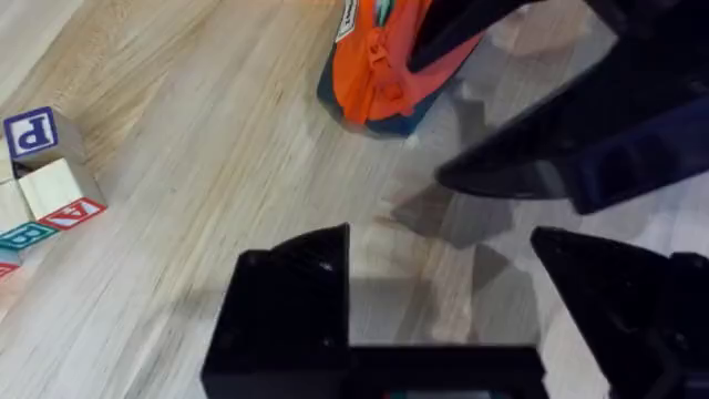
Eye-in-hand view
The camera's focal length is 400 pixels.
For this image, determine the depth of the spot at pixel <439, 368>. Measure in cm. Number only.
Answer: 10.3
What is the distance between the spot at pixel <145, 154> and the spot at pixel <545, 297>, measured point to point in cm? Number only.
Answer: 29.4
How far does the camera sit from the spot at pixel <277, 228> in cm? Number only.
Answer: 27.6
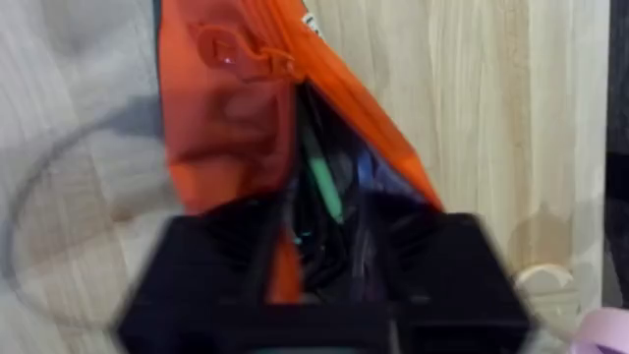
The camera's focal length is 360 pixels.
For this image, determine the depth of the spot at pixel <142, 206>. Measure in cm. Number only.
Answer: 21.9
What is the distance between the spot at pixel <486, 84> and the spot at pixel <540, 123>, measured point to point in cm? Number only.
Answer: 6.7
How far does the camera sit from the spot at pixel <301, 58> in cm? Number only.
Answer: 17.4
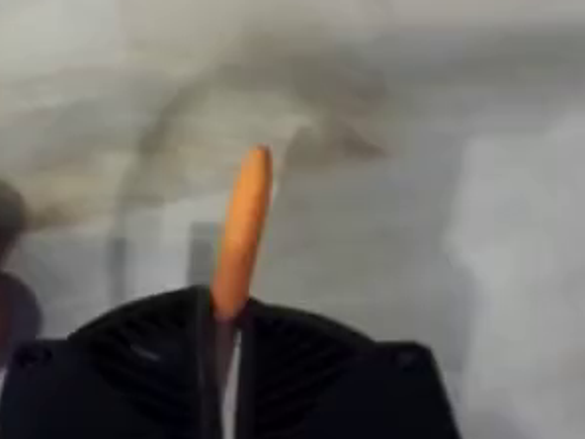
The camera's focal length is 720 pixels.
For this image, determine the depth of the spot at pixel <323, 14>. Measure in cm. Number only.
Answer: 29.1
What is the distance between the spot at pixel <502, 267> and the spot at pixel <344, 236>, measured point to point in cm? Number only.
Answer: 6.4
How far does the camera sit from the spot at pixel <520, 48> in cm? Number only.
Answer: 29.4
